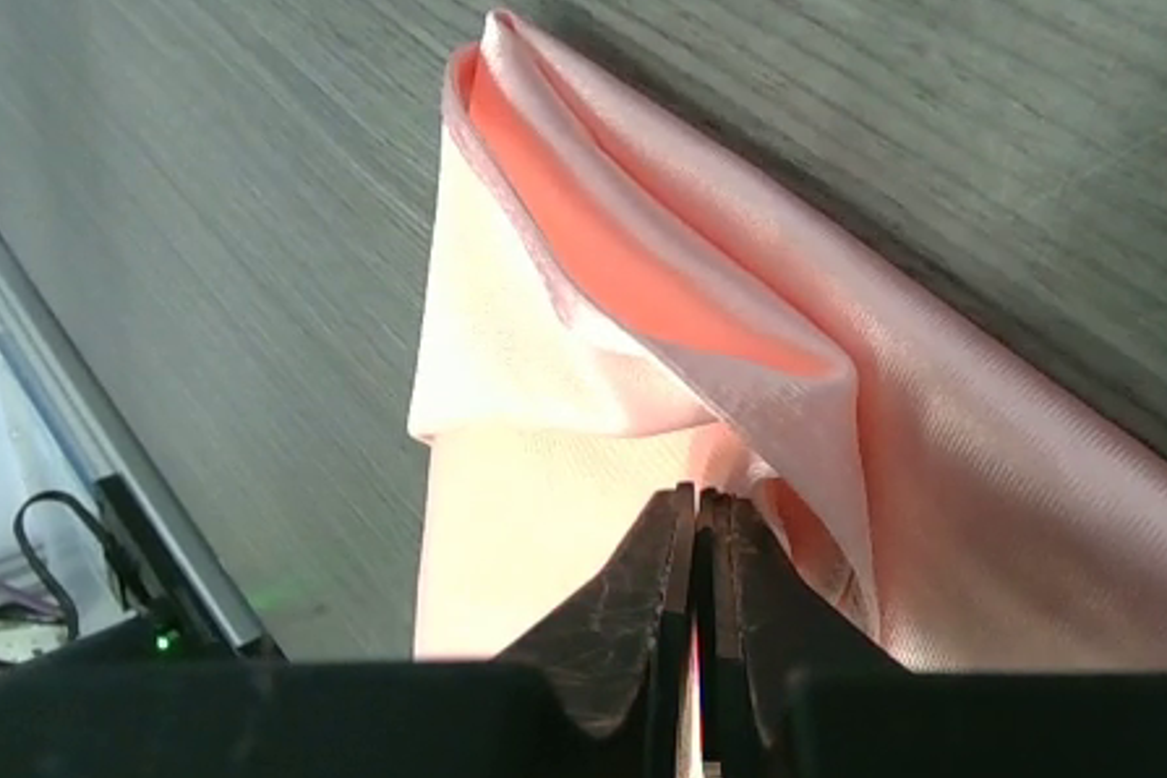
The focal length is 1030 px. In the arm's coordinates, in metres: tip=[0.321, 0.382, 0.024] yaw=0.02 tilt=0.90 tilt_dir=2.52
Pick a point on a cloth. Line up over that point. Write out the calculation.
Cloth: at (648, 319)
Spot straight below the gripper: (743, 501)
Offset right in the picture ≈ 0.001 m
Offset up in the picture ≈ 0.033 m
Picture right, in the arm's axes = (cos(yaw), sin(yaw)) = (cos(0.02), sin(0.02)) = (1.000, 0.020)
Picture up, in the arm's axes = (-sin(yaw), cos(yaw)) = (-0.020, 1.000)
Move = offset right * picture right + offset up * picture up = 0.001 * (1.000, 0.020) + 0.033 * (-0.020, 1.000) = (0.000, 0.033) m
Goal = tip + move = (0.321, 0.382) + (0.000, 0.033) = (0.321, 0.415) m
Length of the move = sqrt(0.000^2 + 0.033^2) = 0.033 m
Lined up already (within 0.02 m)? 0.033 >= 0.02, so no
